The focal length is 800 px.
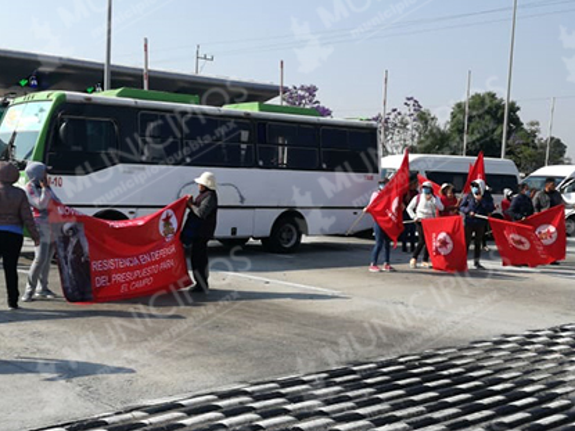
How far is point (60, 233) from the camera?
990cm

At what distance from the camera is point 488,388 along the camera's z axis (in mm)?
6725

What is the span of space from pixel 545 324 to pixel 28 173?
6.71 meters

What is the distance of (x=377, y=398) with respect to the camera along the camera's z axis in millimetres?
6275

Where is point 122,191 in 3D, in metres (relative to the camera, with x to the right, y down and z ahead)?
(-2.96, -0.42, 14.27)

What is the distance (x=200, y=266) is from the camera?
1100 cm

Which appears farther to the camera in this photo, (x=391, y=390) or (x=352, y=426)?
(x=391, y=390)

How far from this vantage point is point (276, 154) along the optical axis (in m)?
16.9

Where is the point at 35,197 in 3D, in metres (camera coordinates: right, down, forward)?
(-3.14, -0.22, 9.86)

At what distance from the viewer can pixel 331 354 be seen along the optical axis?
7.84 meters

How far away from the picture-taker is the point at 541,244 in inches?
634

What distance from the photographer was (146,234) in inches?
421

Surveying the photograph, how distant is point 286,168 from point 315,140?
3.74 feet

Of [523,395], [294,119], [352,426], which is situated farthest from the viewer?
[294,119]

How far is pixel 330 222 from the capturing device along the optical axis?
702 inches

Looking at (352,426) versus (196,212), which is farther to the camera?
(196,212)

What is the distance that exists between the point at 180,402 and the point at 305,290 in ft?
20.2

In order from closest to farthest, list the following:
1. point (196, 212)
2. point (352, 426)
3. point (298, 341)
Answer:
point (352, 426), point (298, 341), point (196, 212)

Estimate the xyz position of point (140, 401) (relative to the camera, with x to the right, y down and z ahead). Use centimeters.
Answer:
(-110, 139, 593)

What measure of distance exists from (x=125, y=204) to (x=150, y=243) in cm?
378

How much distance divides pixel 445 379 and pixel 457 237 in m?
7.94

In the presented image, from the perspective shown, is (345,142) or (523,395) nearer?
(523,395)

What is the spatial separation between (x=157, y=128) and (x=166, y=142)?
317 mm
